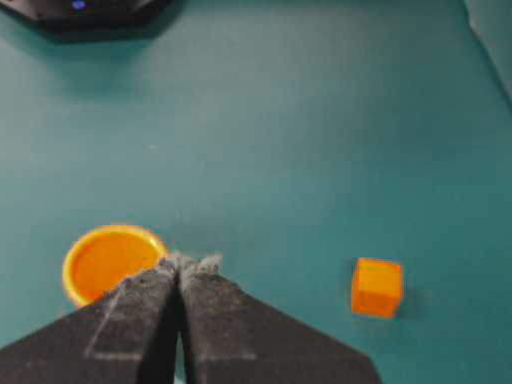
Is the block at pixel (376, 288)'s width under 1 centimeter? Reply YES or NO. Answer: NO
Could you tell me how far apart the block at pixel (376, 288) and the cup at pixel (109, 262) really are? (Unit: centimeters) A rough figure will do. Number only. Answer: 17
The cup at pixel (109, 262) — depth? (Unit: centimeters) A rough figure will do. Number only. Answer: 39
